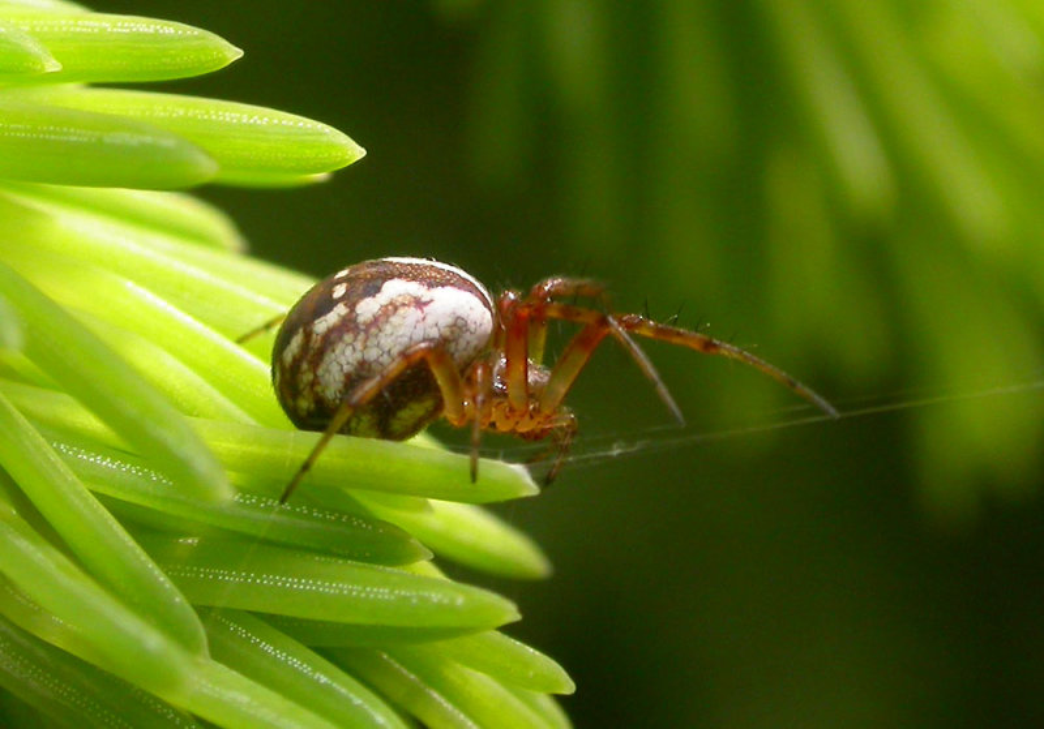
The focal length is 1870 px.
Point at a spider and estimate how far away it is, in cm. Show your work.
Position in the image: (454, 357)
Endpoints: (245, 337), (835, 415)
Apparent size = sqrt((835 - 245)^2 + (415 - 337)^2) = 595 px
Physical size ≈ 1.2 cm
Depth = focal length * physical size / apparent size = 1870 * 1.2 / 595 = 3.8 cm
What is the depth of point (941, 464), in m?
0.044
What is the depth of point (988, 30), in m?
0.038
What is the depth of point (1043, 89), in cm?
3.8
